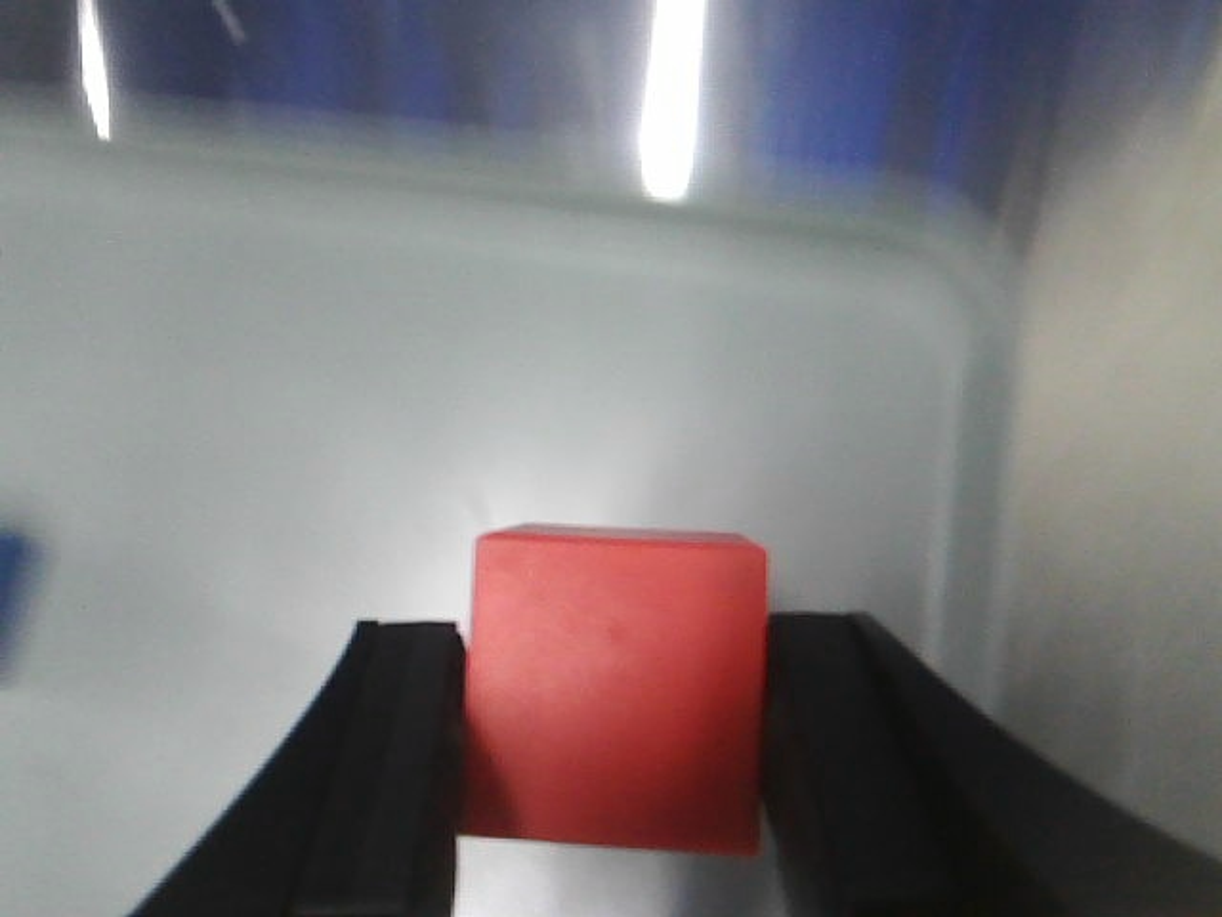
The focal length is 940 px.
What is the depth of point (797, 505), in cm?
23.1
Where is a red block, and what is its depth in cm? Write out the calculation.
Position in the image: (617, 654)
Edge pixels: (608, 842), (622, 531)
Apparent size = √((622 − 608)² + (842 − 531)²) = 311 px
True size ≈ 3.6 cm
Distance = focal length × true size ÷ apparent size = 940 × 3.6 ÷ 311 = 10.9 cm
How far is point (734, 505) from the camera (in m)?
0.232
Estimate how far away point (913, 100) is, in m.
0.264
